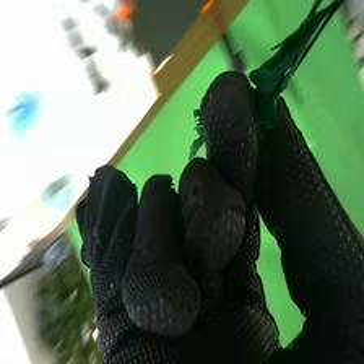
Find which of pixel 46,281 and pixel 324,150 lies farther from the camera.
=> pixel 46,281
I want to know how far pixel 44,255 is from pixel 62,324. I need it in m. Roughly is fine.
=> 0.7 meters
distance from camera to pixel 44,255? I need it in m. Roughly is fine.
=> 2.7 meters
i need the depth for pixel 14,281
I need it in m. Roughly is fine.
=> 2.4 meters
Estimate how far from the lens pixel 314,57 is. I need it in m. Roughly is fine.
=> 1.2 meters
Camera distance of pixel 324,65? I need it in m. Roughly is fine.
=> 1.2 meters
I want to know how far pixel 62,324 is from the camera. I need it in m. Roughly is fine.
=> 2.4 meters
How far would I have to move to get from pixel 14,281 to pixel 314,57 in a straight line? I need it in m. Roughly is fine.
=> 3.6 meters
